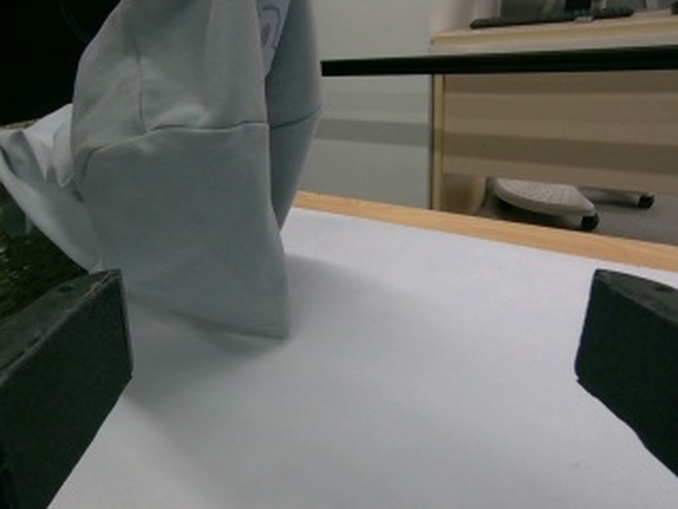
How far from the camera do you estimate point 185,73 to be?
0.722 ft

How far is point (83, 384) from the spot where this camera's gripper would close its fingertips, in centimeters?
6.1

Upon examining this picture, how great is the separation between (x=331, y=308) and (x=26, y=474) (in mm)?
293

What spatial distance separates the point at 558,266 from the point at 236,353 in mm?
266

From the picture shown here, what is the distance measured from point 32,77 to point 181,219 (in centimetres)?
125.6

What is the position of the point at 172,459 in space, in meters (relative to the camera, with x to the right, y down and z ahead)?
(-0.086, 0.105, 0.232)

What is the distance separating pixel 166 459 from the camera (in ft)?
0.76

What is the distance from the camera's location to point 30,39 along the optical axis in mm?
1140

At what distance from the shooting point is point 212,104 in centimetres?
21.6

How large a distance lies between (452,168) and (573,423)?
136.6cm

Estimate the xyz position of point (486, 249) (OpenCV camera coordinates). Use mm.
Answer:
(130, -5, 419)

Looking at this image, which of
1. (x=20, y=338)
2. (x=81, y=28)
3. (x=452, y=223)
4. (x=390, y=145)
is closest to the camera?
(x=20, y=338)

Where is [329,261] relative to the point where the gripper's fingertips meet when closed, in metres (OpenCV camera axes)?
(-0.011, 0.000, 0.305)

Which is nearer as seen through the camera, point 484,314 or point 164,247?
point 164,247

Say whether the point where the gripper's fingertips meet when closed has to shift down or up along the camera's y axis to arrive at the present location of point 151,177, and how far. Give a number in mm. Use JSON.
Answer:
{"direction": "up", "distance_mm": 45}

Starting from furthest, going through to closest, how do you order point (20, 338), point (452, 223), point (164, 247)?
point (452, 223) → point (164, 247) → point (20, 338)

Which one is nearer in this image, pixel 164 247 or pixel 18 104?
pixel 164 247

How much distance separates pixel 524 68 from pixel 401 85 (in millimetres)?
498

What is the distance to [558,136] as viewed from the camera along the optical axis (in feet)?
4.38

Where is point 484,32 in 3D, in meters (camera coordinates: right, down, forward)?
(0.406, -0.622, 1.314)

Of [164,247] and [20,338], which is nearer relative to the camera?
[20,338]

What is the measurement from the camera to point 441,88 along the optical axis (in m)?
1.43

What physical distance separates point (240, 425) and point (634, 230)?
188.8 cm

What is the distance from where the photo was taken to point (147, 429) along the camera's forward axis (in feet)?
0.82

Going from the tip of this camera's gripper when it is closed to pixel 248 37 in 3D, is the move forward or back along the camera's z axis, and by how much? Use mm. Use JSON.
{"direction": "forward", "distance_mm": 104}

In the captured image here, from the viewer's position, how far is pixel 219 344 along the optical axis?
315mm

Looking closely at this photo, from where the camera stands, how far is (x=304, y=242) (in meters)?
0.46
